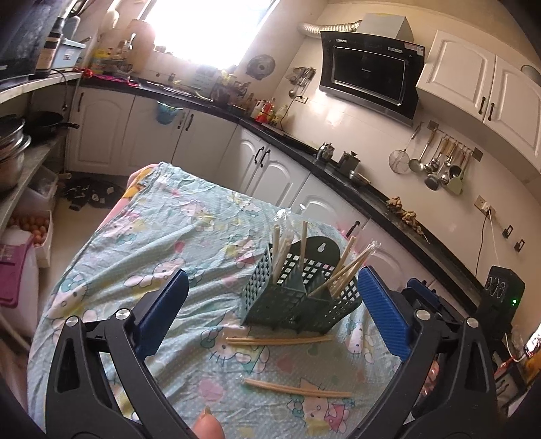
Query: Estimate depth: pixel <379, 238>.
Result: 30.4 inches
Query: Estimate depth: pixel <265, 345>.
Result: 11.1 inches
Query: pixel <391, 331> vs pixel <175, 84>, which is further away
Result: pixel <175, 84>
